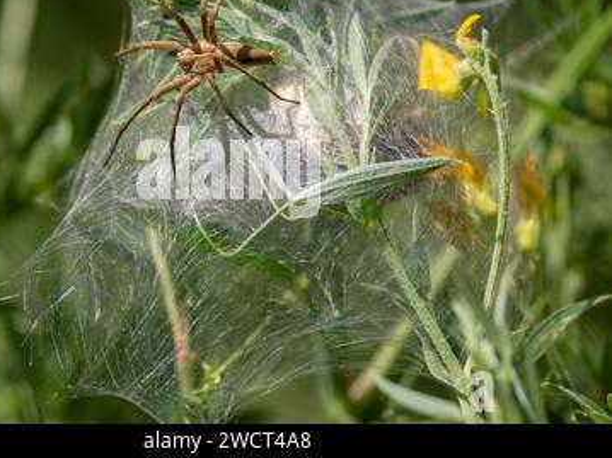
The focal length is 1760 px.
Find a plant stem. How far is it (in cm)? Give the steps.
Location: (502, 181)
Endpoints: (488, 55), (488, 310)
Span in the image = 310 − 55 = 255 px
Real span ≈ 5.2 cm
Distance = focal length × real span / span in the image = 1760 × 5.2 / 255 = 35.9 cm
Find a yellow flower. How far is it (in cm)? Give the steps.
Location: (529, 203)
Endpoints: (527, 251), (531, 154)
Span in the image = √((531 − 527)² + (251 − 154)²) = 97 px
Real span ≈ 2.4 cm
Distance = focal length × real span / span in the image = 1760 × 2.4 / 97 = 43.5 cm
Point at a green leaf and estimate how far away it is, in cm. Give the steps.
Location: (370, 179)
Endpoints: (294, 200), (454, 160)
Span in the image = √((454 − 294)² + (200 − 160)²) = 165 px
Real span ≈ 3.2 cm
Distance = focal length × real span / span in the image = 1760 × 3.2 / 165 = 34.1 cm
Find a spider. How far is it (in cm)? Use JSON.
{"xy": [196, 60], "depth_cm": 37.3}
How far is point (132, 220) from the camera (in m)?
0.39
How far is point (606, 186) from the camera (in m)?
0.47
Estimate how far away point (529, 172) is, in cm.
43.5
